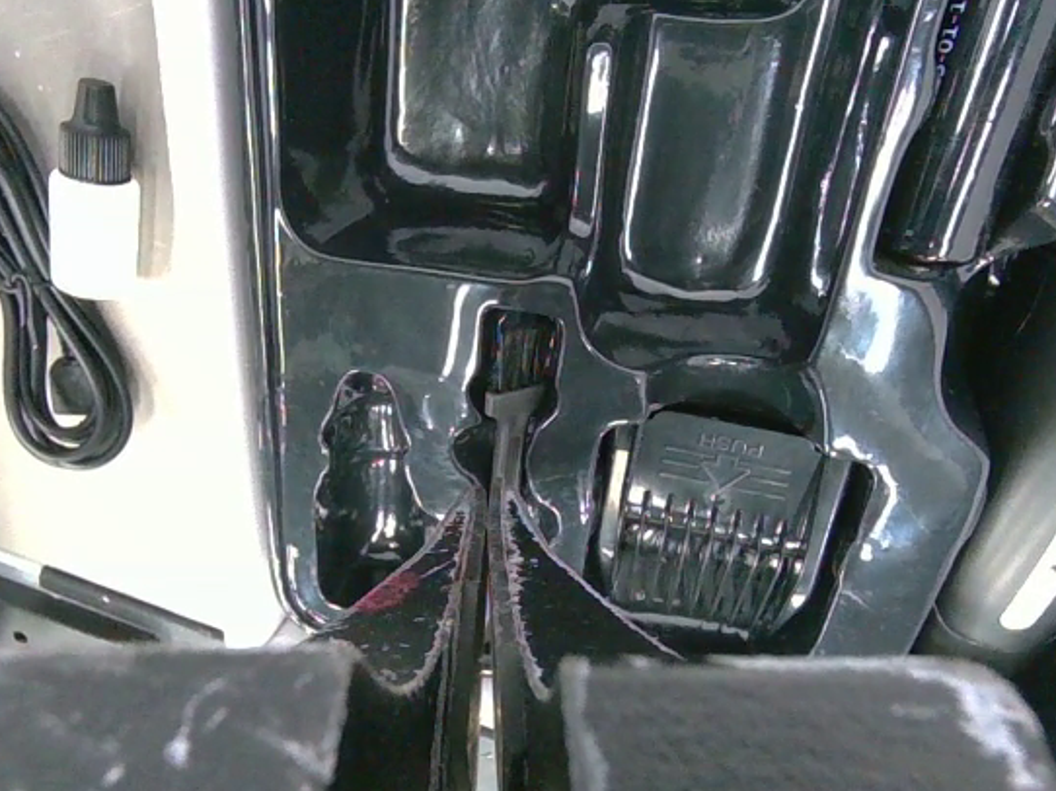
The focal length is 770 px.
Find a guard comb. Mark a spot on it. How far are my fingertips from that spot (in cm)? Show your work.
Where the fingertips would meet: pixel (489, 500), depth ≈ 14.9 cm
Guard comb: pixel (723, 517), depth ≈ 16.0 cm
Ahead = object depth - fingertip depth = 16.0 - 14.9 = 1.1 cm
Right of the fingertips ≈ 4.9 cm
Down from the fingertips ≈ 0.5 cm
Straight-line distance = √(ahead² + right² + down²) = √(1.1² + 4.9² + 0.5²) = 5.0 cm
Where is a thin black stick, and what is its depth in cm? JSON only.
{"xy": [505, 410], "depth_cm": 15.1}
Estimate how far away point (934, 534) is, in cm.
14.5
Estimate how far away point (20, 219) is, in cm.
19.8
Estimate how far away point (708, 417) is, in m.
0.15
